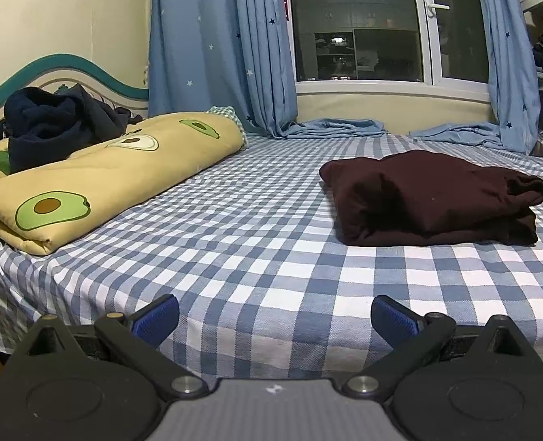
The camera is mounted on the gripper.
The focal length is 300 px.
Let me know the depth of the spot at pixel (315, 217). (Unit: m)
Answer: ~0.440 m
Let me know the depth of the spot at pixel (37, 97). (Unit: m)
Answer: ~0.548 m
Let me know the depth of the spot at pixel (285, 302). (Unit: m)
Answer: ~0.254 m
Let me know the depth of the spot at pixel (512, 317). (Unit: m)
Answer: ~0.187 m
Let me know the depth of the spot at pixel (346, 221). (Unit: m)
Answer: ~0.349 m
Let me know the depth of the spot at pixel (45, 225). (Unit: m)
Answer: ~0.374 m
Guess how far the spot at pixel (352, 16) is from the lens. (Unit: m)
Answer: ~1.470 m
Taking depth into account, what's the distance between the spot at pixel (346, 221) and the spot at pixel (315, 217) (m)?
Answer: ~0.094 m
